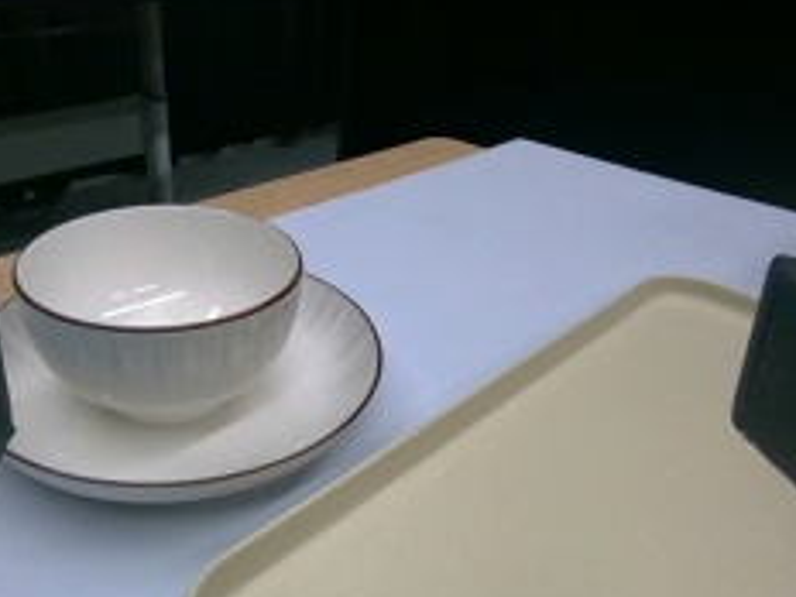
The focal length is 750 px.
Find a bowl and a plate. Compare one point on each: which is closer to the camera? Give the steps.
Bowl: pixel (159, 286), depth ≈ 35.7 cm
Plate: pixel (108, 458), depth ≈ 29.7 cm
Depths: 29.7 < 35.7
Closer to the camera: plate
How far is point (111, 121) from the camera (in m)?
1.850
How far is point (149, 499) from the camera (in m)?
0.259
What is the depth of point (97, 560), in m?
0.261
